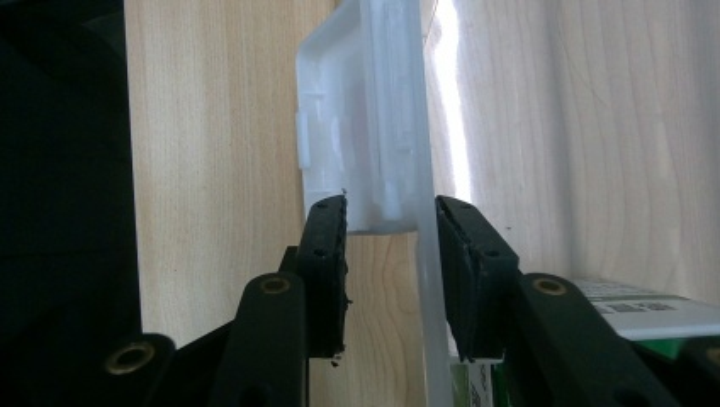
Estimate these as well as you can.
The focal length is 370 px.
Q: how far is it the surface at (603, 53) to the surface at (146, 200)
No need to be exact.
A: About 24 centimeters
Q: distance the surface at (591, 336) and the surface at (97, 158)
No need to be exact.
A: About 26 centimeters
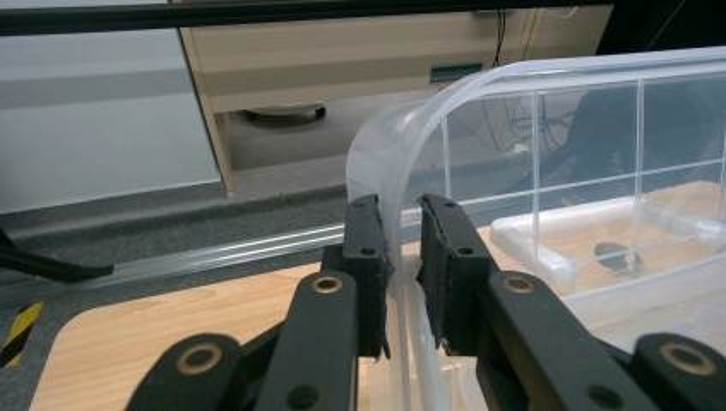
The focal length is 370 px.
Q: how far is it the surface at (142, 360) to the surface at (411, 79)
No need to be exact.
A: About 128 centimeters
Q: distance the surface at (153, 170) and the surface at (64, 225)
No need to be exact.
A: About 37 centimeters
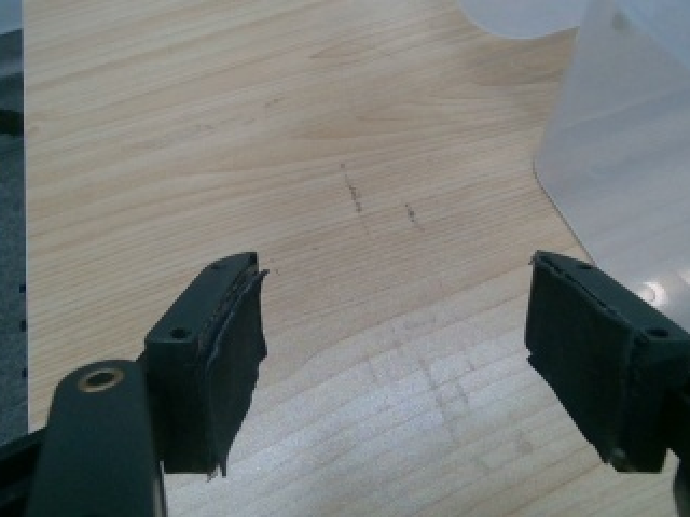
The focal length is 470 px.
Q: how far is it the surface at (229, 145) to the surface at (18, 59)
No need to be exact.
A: About 136 centimeters
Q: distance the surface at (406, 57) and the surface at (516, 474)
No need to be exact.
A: About 21 centimeters
